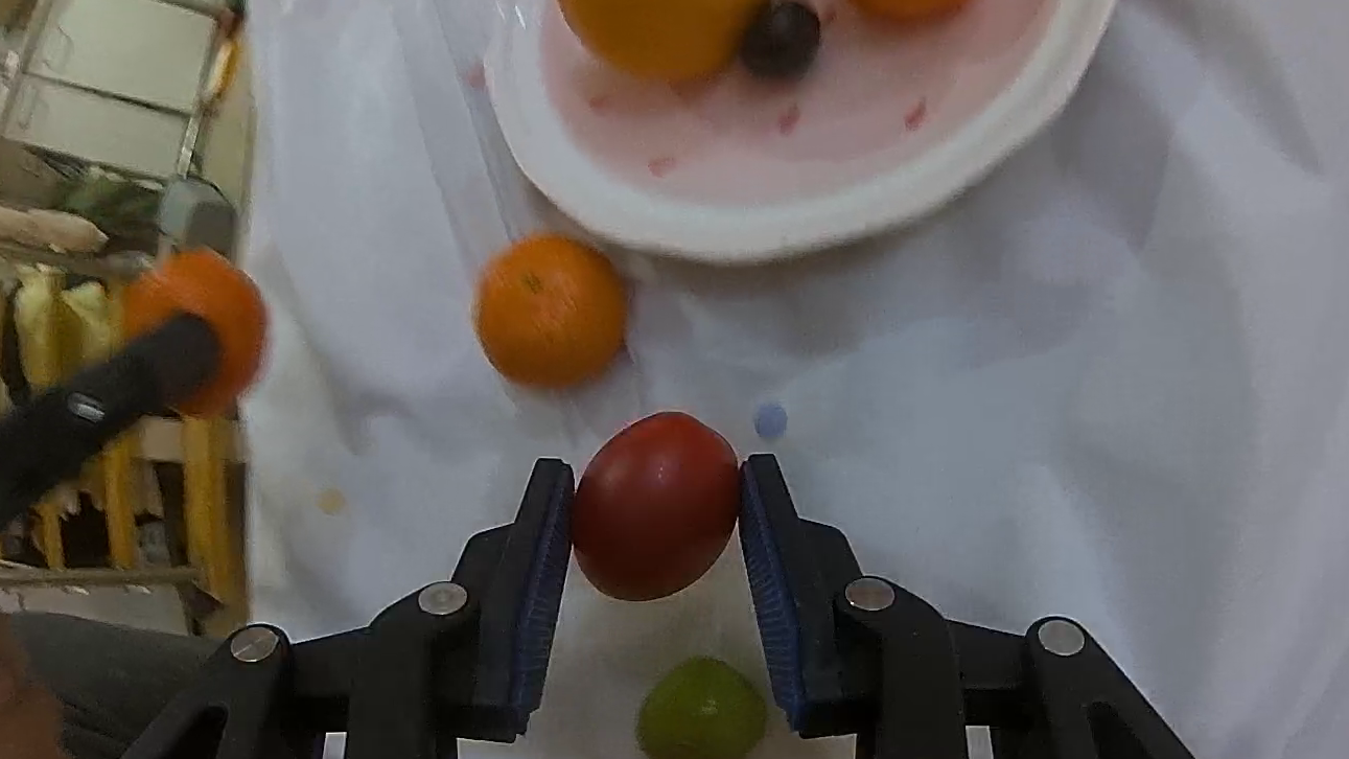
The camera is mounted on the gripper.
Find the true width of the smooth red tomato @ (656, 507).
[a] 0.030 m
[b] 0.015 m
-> a
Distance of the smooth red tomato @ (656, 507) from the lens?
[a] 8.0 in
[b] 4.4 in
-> b
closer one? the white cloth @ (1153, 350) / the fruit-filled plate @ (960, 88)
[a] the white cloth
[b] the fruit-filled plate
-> a
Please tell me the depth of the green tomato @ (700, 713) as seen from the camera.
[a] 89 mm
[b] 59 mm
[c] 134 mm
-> c
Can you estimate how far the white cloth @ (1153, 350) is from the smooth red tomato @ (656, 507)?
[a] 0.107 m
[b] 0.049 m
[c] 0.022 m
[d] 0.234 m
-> a
